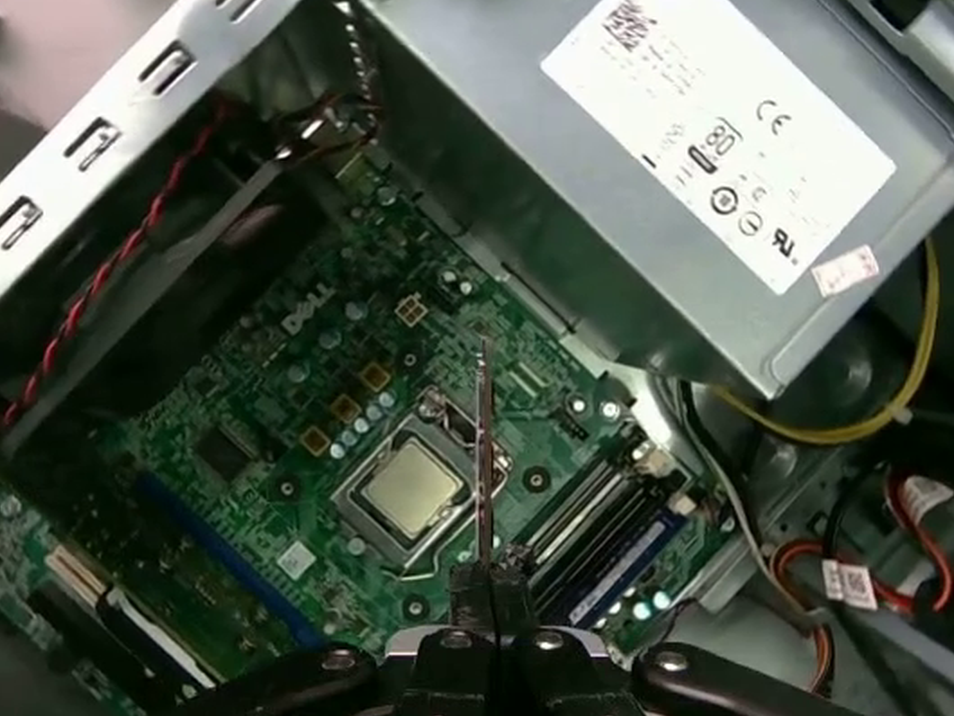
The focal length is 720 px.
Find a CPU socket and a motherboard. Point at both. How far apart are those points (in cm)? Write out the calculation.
CPU socket: pixel (407, 497), depth ~ 29.8 cm
Motherboard: pixel (285, 510), depth ~ 30.2 cm
Gap across the image ~ 5.2 cm
Depth gap = 30.2 - 29.8 = 0.4 cm
Total distance = sqrt(gap across the image**2 + depth gap**2) = sqrt(5.2**2 + 0.4**2) = 5.2 cm
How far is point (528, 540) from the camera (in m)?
0.305
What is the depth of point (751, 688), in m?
0.102
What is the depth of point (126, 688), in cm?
29.4
